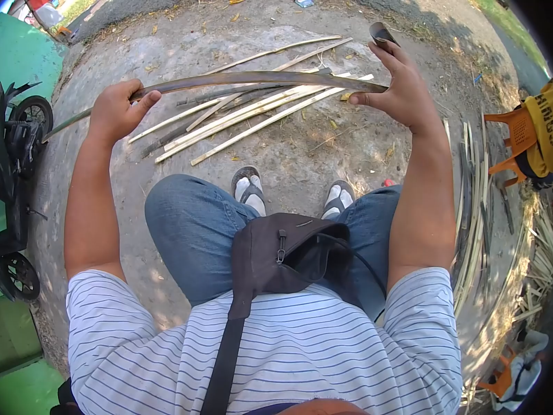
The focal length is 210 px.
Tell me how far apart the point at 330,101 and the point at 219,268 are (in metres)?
0.713

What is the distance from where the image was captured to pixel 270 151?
2.436 ft

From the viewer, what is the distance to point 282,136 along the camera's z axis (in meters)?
0.746

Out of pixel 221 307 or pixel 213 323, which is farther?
pixel 221 307

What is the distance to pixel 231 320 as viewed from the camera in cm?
21.4

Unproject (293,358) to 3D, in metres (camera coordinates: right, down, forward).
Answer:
(0.023, 0.167, 0.193)

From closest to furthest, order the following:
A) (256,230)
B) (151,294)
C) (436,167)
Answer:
(436,167), (256,230), (151,294)

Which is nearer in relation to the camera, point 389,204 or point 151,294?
point 389,204

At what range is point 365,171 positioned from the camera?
0.741 m

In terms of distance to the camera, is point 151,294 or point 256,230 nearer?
point 256,230

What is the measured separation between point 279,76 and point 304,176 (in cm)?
42.2

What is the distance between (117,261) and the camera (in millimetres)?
256

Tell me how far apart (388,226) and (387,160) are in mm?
515

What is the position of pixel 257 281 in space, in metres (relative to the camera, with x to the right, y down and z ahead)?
(-0.023, 0.094, 0.260)

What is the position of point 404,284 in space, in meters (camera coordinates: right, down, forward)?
(0.187, 0.108, 0.252)

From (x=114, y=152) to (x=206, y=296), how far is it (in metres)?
0.807

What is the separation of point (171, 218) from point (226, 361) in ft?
0.810

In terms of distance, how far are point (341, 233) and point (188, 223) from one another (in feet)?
0.863

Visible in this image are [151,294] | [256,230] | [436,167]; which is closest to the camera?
[436,167]

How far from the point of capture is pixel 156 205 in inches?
12.72

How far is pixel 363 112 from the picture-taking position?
0.752 m

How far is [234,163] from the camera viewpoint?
74.3 cm

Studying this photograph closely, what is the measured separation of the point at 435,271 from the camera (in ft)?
0.770
